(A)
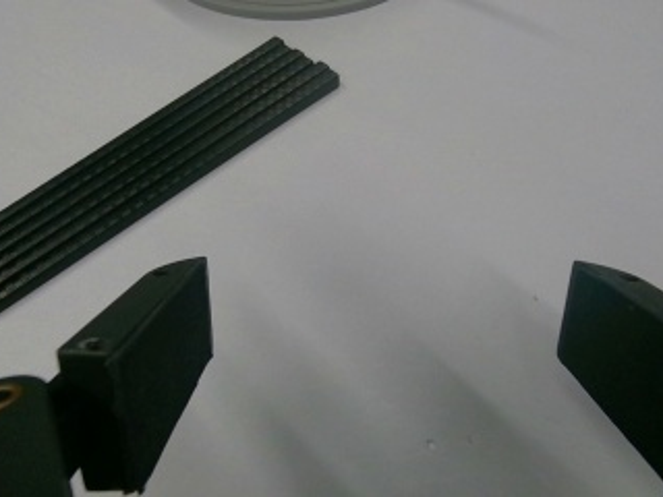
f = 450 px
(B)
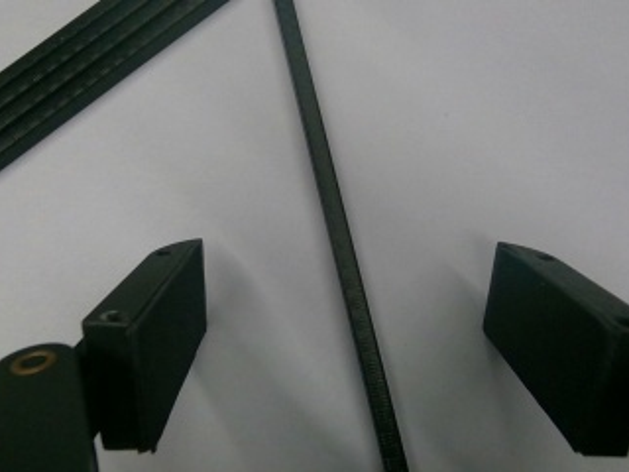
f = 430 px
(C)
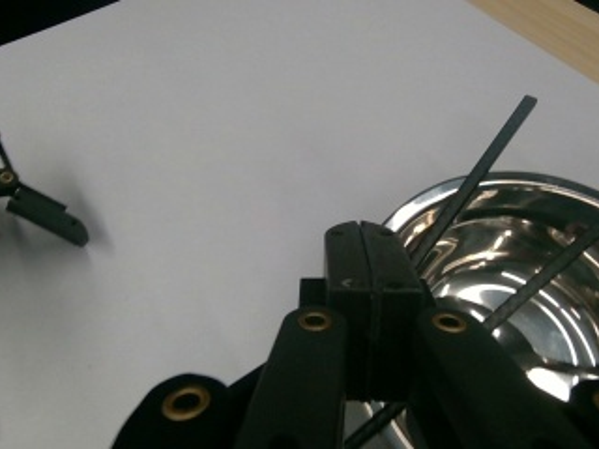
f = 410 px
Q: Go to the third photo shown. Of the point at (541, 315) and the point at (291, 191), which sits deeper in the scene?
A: The point at (291, 191) is the more distant one.
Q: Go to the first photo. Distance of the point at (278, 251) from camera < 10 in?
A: yes
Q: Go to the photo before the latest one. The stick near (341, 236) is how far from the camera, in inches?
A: 4.5 in from the camera.
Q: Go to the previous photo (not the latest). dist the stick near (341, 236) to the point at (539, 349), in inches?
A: About 2.1 in.
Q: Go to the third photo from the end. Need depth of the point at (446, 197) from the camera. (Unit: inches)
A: About 6.2 in from the camera.
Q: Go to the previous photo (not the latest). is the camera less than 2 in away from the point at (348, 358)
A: no
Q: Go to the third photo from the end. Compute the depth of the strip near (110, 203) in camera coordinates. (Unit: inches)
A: Maybe 6.1 in.
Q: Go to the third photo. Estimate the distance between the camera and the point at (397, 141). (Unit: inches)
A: Approximately 10.0 in.
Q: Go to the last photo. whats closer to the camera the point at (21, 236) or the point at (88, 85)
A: The point at (21, 236) is the nearer one.
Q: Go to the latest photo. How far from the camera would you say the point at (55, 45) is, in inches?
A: Around 13.3 in.
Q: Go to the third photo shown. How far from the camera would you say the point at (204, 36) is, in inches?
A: Around 12.8 in.
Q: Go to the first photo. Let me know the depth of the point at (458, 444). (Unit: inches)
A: Roughly 4.5 in from the viewpoint.
